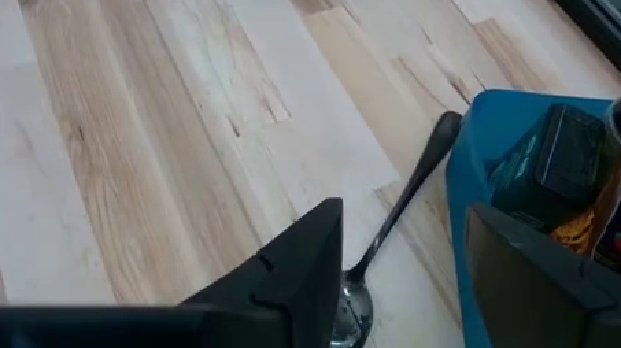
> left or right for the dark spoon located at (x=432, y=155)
right
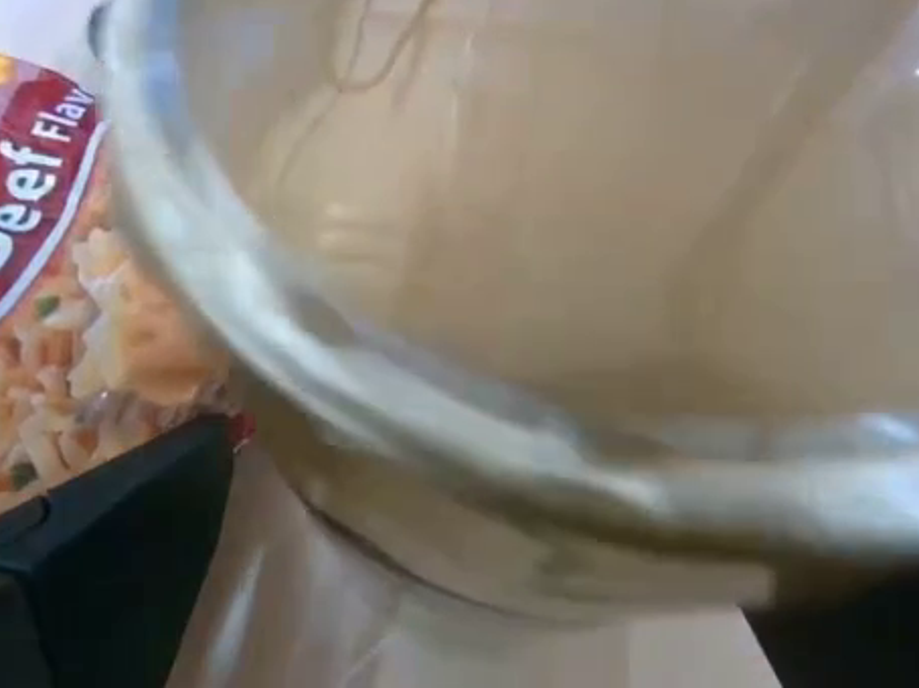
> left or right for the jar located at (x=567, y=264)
right
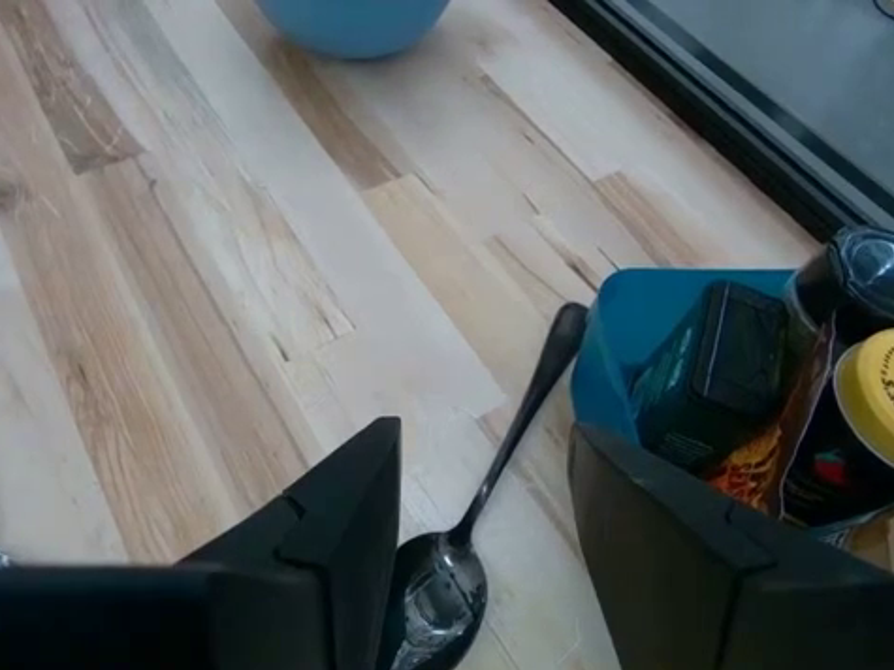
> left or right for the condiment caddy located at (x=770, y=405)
right
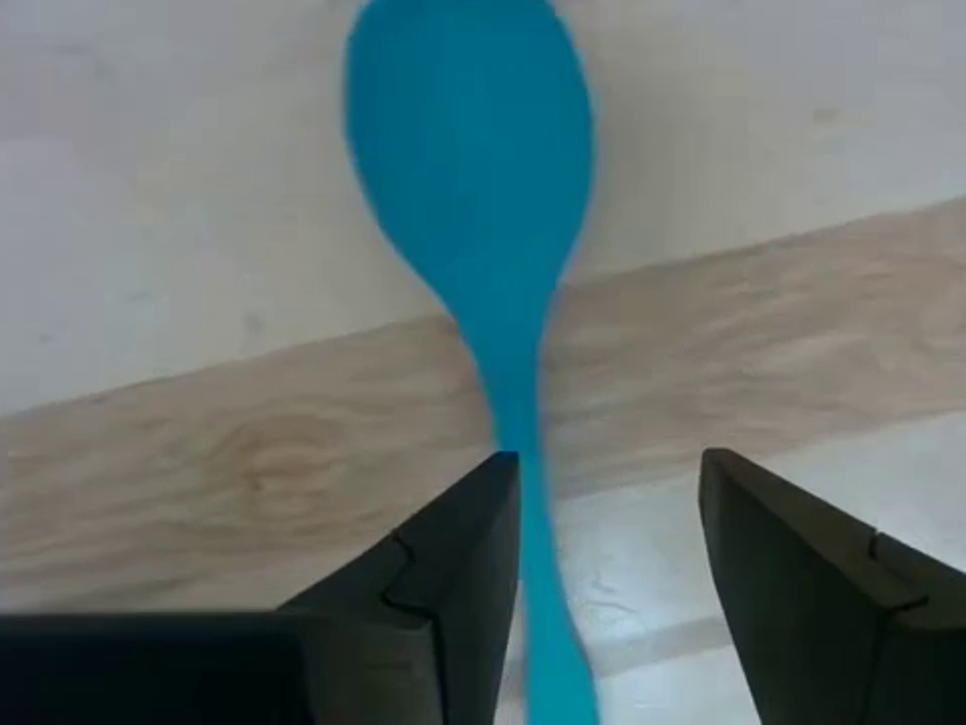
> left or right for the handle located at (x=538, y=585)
left
